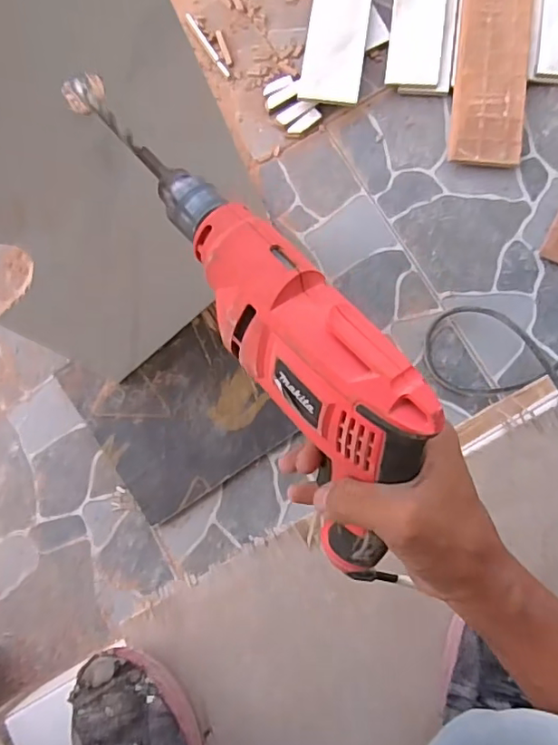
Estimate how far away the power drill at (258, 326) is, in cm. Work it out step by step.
Opposite edges: (85, 73), (374, 576)
Real size ≈ 35.0 cm
Size in pixels = √((374 - 85)² + (576 - 73)²) = 580 px
Focal length ≈ 570 px
Depth = focal length × real size / size in pixels = 570 × 35.0 / 580 = 34.4 cm
